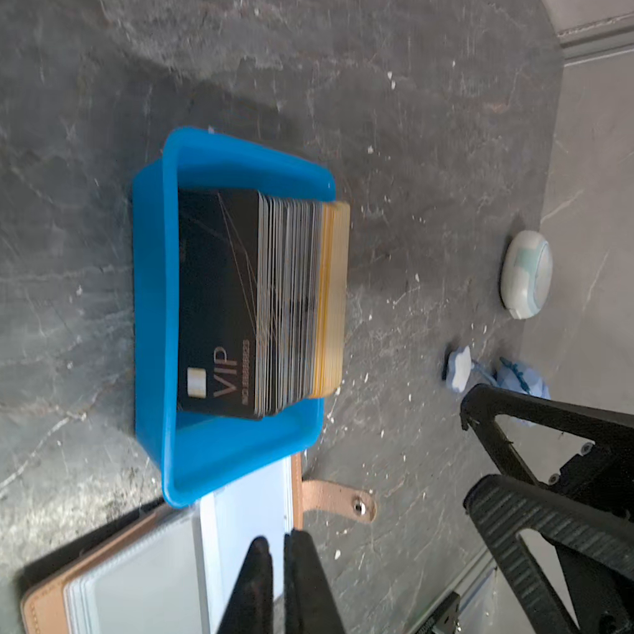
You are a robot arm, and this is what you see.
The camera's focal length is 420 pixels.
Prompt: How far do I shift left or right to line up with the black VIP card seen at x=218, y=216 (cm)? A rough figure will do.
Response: Left: 2 centimeters

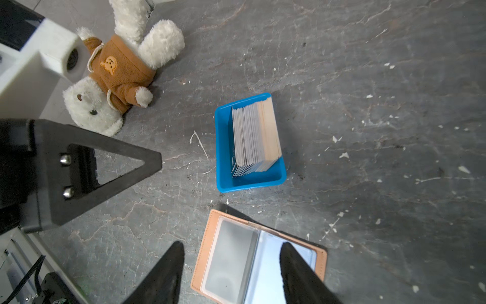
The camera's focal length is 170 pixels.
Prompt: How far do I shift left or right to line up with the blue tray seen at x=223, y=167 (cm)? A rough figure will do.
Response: Left: 1 centimeter

